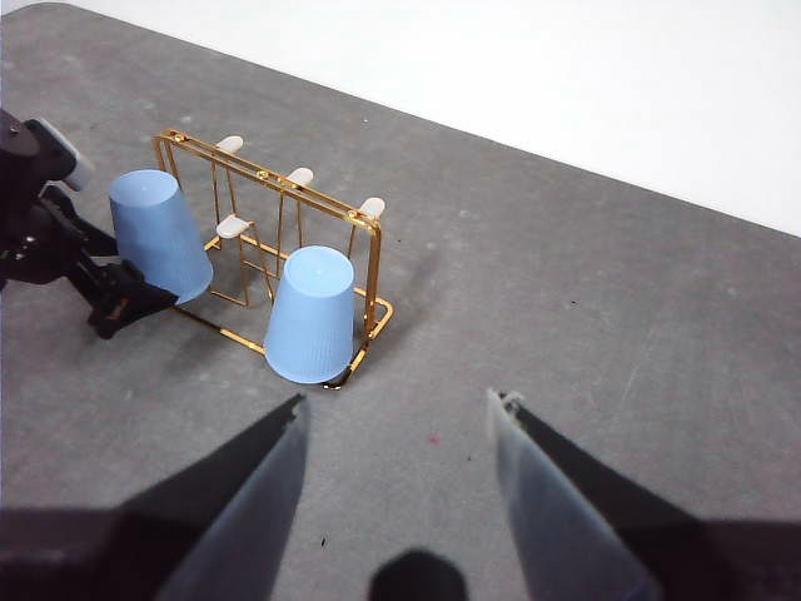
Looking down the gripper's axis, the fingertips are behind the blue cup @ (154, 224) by 13.6 in.
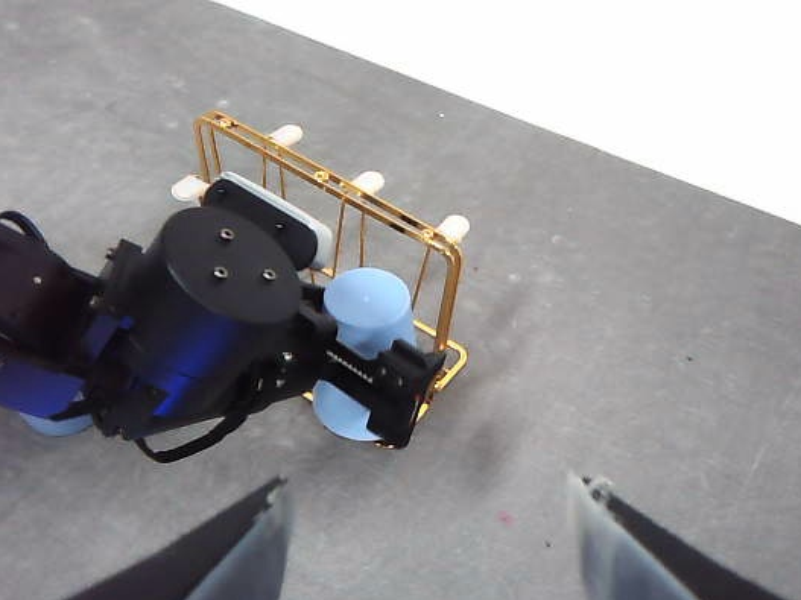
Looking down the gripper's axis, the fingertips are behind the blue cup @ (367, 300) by 12.1 in.
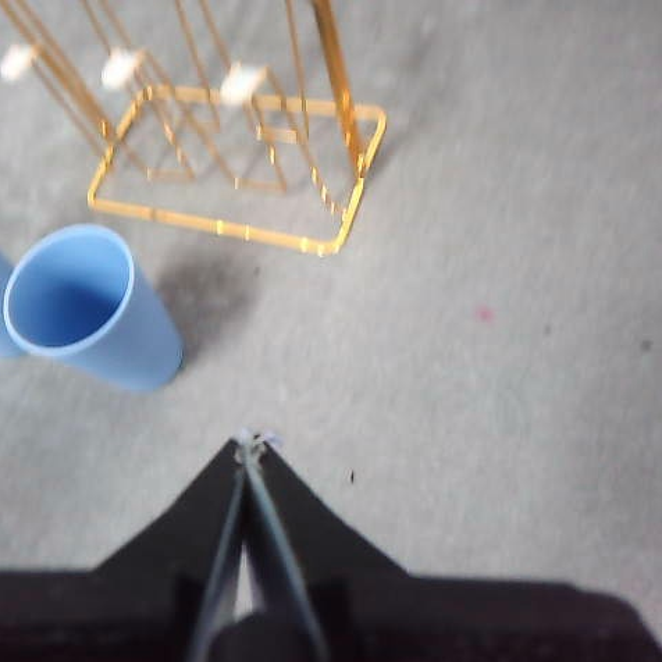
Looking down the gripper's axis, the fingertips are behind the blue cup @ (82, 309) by 11.4 in.
